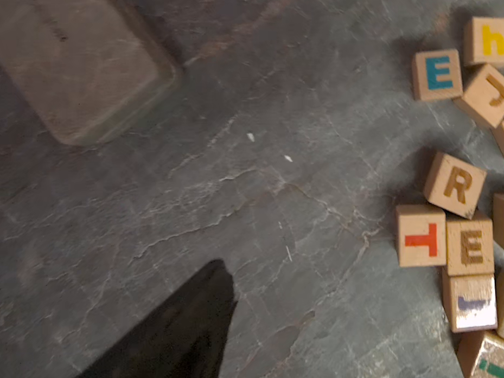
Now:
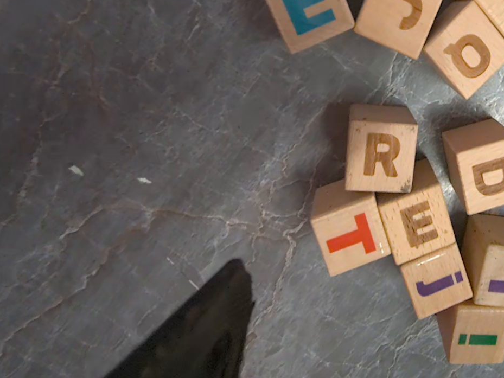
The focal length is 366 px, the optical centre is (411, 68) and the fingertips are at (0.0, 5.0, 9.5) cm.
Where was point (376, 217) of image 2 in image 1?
[443, 230]
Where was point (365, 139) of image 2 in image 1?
[450, 168]
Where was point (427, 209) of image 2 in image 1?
[480, 237]
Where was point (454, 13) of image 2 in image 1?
out of view
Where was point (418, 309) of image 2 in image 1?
[453, 321]
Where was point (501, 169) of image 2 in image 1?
out of view
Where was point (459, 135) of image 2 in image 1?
out of view
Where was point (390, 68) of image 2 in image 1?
[468, 135]
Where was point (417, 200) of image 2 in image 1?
[474, 227]
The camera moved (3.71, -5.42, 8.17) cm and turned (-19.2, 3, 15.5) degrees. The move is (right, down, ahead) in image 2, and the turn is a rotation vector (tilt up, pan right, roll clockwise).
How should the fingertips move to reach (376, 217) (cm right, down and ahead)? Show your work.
Match in image 1: (443, 230)
Lens distortion: small
With the camera's turn undone = (443, 230) rotated by (19.2, -3, -15.5) degrees = (445, 88)
Shift in y = 88 - 217 = -129 px
Pixels from centre = 88 - 68 = 20 px
Depth = (focal length × move down - pixels from centre × move ahead) / shift = (366 × (-5.42) - 20 × 8.17) / (-129) = (-1983.72 - 163.4) / (-129) = -2147.12 / (-129) = 16.6 cm
Right of the camera ≈ -1.6 cm
Down from the camera ≈ 6.3 cm
Offset = (right, down, depth) - fingertips = (-1.6, 6.3, 16.6) - (0.0, 5.0, 9.5) = (-1.6, 1.3, 7.1) cm
Between the fingers? no
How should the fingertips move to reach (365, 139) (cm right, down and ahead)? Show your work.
Match in image 1: (450, 168)
Lens distortion: small
With the camera's turn undone = (450, 168) rotated by (19.2, -3, -15.5) degrees = (438, 33)
Shift in y = 33 - 139 = -106 px
Pixels from centre = 33 - 68 = -35 px
Depth = (focal length × move down - pixels from centre × move ahead) / shift = (366 × (-5.42) - (-35) × 8.17) / (-106) = (-1983.72 - (-285.95)) / (-106) = -1697.77 / (-106) = 16.0 cm
Right of the camera ≈ -2.0 cm
Down from the camera ≈ 2.9 cm
Offset = (right, down, depth) - fingertips = (-2.0, 2.9, 16.0) - (0.0, 5.0, 9.5) = (-2.0, -2.1, 6.5) cm
Between the fingers? no
